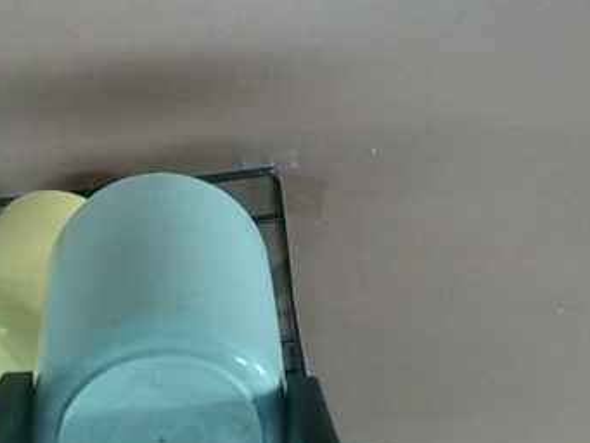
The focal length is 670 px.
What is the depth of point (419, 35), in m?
0.36
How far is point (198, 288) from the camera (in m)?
0.16
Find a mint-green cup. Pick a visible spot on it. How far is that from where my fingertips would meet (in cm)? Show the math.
Where the fingertips would meet: pixel (164, 409), depth ≈ 16.4 cm
Mint-green cup: pixel (154, 371), depth ≈ 14.1 cm
Forward = object depth - fingertip depth = 14.1 - 16.4 = -2.3 cm
Right of the fingertips ≈ 0.0 cm
Down from the fingertips ≈ -1.6 cm
Straight-line distance = √(forward² + right² + down²) = √((-2.3)² + 0.0² + (-1.6)²) = 2.8 cm
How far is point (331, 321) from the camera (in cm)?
40.1
